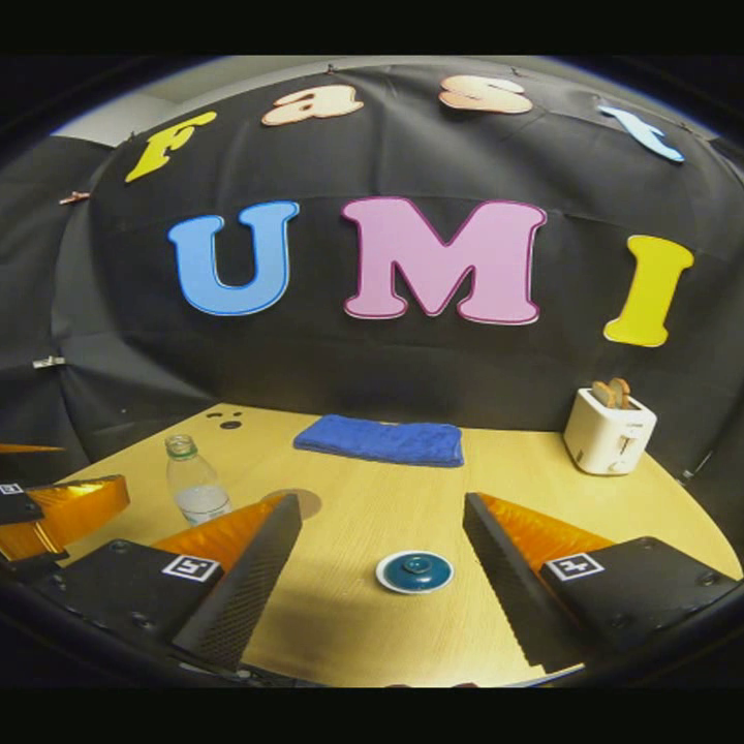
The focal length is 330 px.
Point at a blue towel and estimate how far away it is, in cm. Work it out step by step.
Location: (392, 442)
Endpoints: (300, 433), (460, 447)
Apparent size = √((460 - 300)² + (447 - 433)²) = 161 px
Actual size ≈ 36.6 cm
Depth = focal length · actual size / apparent size = 330 · 36.6 / 161 = 75.0 cm
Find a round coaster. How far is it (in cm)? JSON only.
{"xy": [414, 571], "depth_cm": 33.6}
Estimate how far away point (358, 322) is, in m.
0.721
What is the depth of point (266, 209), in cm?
62.5
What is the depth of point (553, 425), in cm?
76.2
